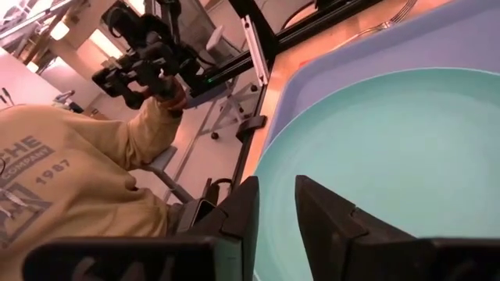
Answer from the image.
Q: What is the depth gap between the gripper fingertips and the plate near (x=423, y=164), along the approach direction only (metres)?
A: 0.095m
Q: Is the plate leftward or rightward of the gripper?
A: Right
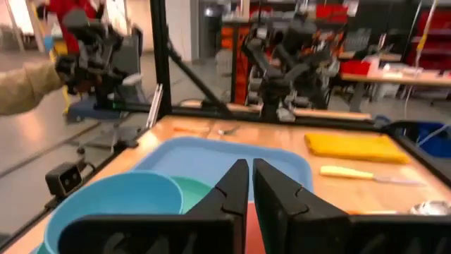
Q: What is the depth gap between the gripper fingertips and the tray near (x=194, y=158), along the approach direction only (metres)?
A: 0.380m
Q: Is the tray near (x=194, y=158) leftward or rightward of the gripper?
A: Left
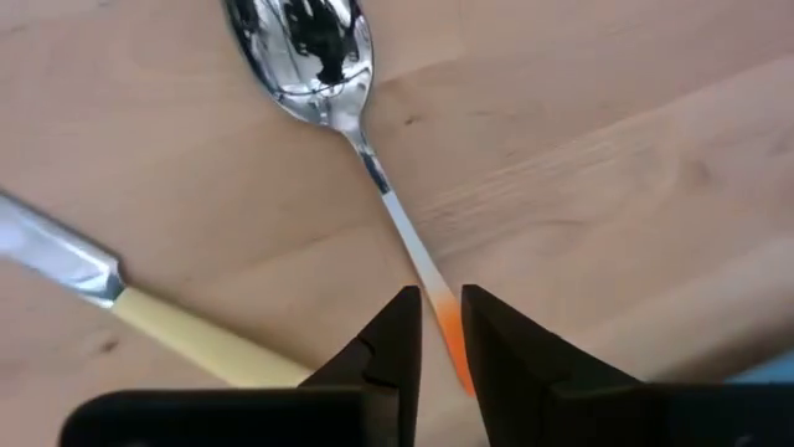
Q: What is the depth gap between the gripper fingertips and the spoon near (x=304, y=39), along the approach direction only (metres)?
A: 0.046m
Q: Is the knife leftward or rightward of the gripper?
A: Left
